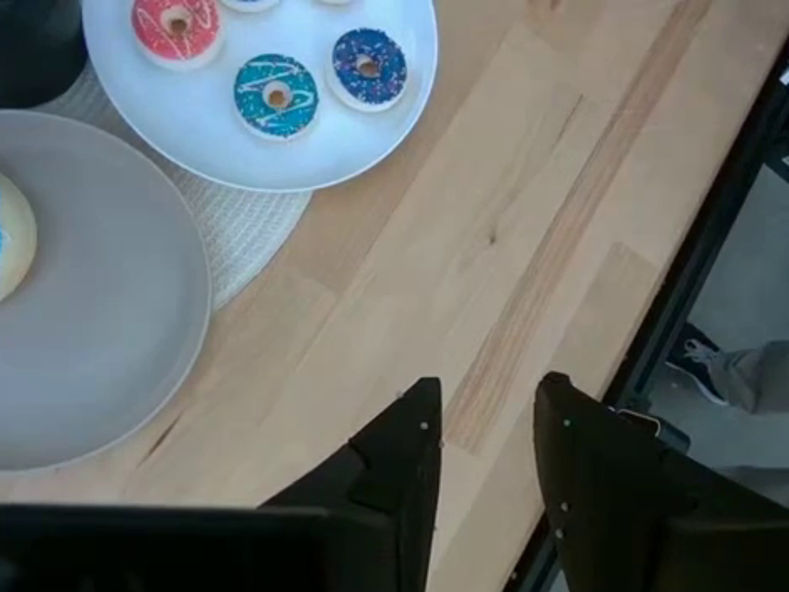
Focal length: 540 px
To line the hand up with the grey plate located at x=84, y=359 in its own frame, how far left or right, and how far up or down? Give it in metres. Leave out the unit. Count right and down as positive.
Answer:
(-0.197, 0.073)
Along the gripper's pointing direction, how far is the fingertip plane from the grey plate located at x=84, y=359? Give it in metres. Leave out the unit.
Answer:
0.172
